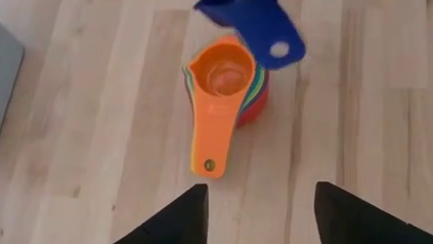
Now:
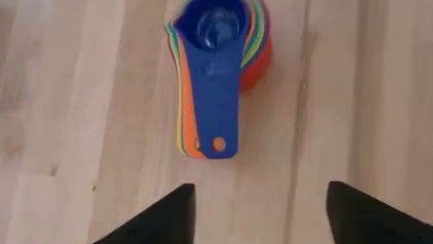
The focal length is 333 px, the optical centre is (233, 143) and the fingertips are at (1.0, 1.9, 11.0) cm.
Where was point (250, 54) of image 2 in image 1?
[251, 96]
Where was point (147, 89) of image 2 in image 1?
[162, 122]
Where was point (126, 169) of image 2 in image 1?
[143, 190]
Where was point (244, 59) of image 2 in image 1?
[246, 100]
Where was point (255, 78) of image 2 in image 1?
[255, 114]
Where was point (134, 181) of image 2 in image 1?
[151, 201]
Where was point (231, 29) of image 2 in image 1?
[237, 76]
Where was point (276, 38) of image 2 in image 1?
[274, 84]
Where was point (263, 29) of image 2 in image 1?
[263, 77]
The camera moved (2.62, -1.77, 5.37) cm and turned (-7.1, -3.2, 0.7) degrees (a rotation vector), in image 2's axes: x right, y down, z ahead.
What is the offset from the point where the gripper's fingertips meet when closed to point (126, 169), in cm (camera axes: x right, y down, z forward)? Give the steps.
In image 1: (143, 190)
Lens distortion: small
Corrected for the turn = (143, 190) rotated by (7.1, 3.2, -0.7) degrees = (164, 149)
Parallax in x = 164 - 126 = 38 px
Pixels from centre = 164 - 233 = -69 px
Depth = (focal length × move right - pixels from centre × move ahead) / parallax = (333 × 2.62 - (-69) × 5.37) / 38 = (872.46 - (-370.53)) / 38 = 1242.99 / 38 = 32.7 cm
Right of the camera = (x - centre x) × depth / focal length = (126 - 233) × 32.7 / 333 = -10.5 cm
Down from the camera = (y - centre y) × depth / focal length = (169 - 143) × 32.7 / 333 = 2.6 cm
Offset = (right, down, depth) - fingertips = (-10.5, 2.6, 32.7) - (1.0, 1.9, 11.0) = (-11.5, 0.7, 21.7) cm
Between the fingers? no
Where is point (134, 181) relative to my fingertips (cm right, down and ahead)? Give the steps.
In image 1: (151, 201)
Lens distortion: small
Corrected for the turn = (151, 201) rotated by (7.1, 3.2, -0.7) degrees = (172, 160)
Parallax in x = 172 - 134 = 38 px
Pixels from centre = 172 - 233 = -61 px
Depth = (focal length × move right - pixels from centre × move ahead) / parallax = (333 × 2.62 - (-61) × 5.37) / 38 = (872.46 - (-327.57)) / 38 = 1200.03 / 38 = 31.6 cm
Right of the camera = (x - centre x) × depth / focal length = (134 - 233) × 31.6 / 333 = -9.4 cm
Down from the camera = (y - centre y) × depth / focal length = (181 - 143) × 31.6 / 333 = 3.6 cm
Offset = (right, down, depth) - fingertips = (-9.4, 3.6, 31.6) - (1.0, 1.9, 11.0) = (-10.4, 1.7, 20.6) cm
Between the fingers? no
